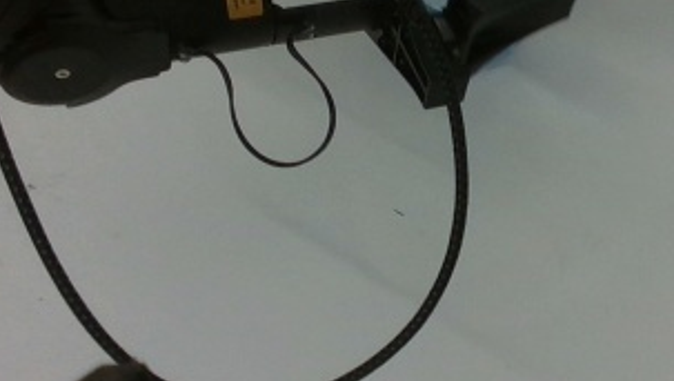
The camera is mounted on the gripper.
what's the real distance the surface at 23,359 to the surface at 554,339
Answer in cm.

around 26.3 cm

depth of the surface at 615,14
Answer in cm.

around 57.6 cm

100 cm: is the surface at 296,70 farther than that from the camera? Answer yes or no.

no

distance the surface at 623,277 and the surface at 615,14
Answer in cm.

around 16.6 cm

